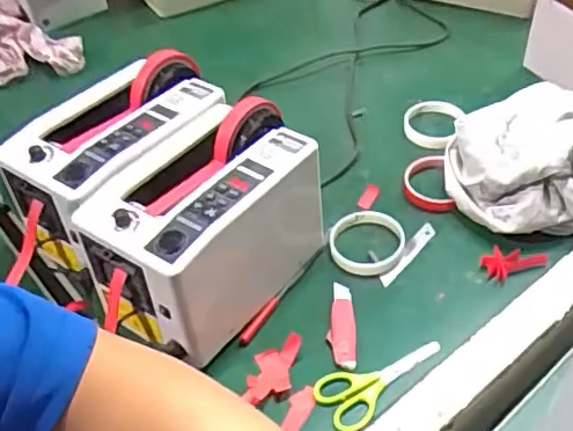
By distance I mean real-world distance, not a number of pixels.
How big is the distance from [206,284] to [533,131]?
16.08 inches

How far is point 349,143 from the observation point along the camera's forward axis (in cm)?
99.4

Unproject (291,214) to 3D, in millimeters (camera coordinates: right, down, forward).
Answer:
(6, 0, 718)

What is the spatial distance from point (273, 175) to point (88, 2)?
0.733 metres

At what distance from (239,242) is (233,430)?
470 mm

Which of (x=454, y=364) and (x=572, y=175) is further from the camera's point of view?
(x=572, y=175)

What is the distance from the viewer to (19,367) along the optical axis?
0.957 ft

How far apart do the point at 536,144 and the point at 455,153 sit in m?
0.105

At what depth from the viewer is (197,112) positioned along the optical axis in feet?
2.296

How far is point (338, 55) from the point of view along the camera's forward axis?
100.6 cm

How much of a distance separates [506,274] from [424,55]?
1.509ft

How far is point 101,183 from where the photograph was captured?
61.4 centimetres

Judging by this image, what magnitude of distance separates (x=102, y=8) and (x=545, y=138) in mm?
819

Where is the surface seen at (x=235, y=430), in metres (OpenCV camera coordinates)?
(-0.021, 0.091, 0.278)

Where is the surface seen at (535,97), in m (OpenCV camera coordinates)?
(0.289, -0.136, 0.747)

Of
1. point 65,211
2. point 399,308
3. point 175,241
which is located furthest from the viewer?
point 399,308

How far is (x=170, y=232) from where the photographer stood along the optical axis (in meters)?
0.580

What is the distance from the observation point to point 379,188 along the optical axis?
79.4 centimetres

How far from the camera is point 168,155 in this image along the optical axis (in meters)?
0.662

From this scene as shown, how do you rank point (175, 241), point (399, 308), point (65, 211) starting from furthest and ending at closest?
point (399, 308) > point (65, 211) > point (175, 241)

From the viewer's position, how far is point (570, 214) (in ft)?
2.337

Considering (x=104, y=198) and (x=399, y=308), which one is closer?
(x=104, y=198)

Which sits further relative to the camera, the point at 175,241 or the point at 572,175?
the point at 572,175
